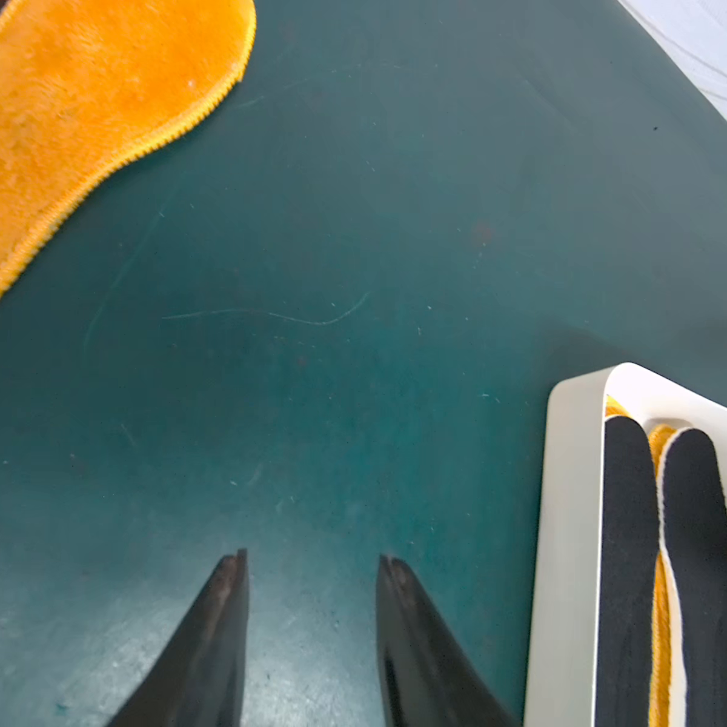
- Swinging the camera to the left, is the black fabric insole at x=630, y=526 lost from view later or earlier than the middle of the current shot?
= earlier
- From the camera's view, which way, right or left, would the black fabric insole need to slide to meet the gripper?
= left
